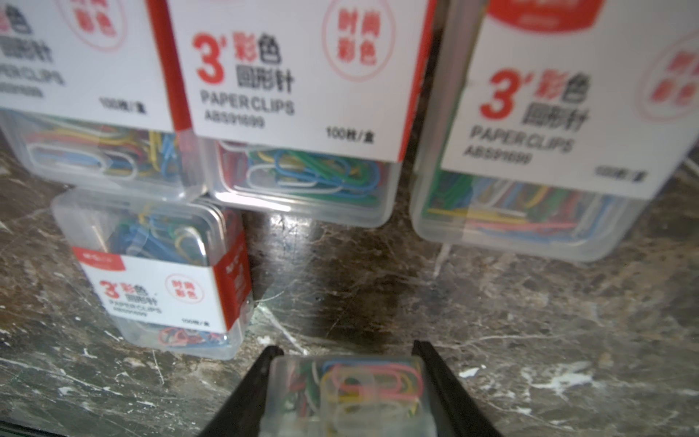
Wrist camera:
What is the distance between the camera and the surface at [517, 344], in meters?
0.117 meters

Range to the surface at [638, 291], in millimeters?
95 millimeters

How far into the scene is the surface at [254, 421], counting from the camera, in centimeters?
6.8 centimeters

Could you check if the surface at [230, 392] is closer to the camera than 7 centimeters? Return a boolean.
False

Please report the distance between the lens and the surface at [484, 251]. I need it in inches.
3.7 inches

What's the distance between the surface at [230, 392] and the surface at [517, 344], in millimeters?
184 millimeters

